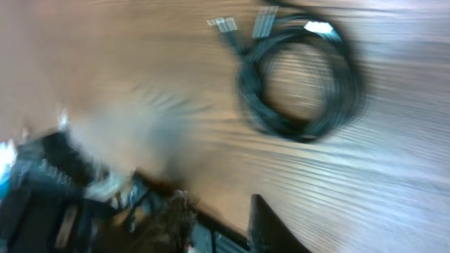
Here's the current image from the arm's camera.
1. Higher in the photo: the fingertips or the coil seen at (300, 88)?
the coil seen at (300, 88)
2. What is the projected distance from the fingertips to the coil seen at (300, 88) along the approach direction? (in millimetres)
159
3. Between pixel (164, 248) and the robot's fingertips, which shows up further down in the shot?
pixel (164, 248)
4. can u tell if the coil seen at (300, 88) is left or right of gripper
right
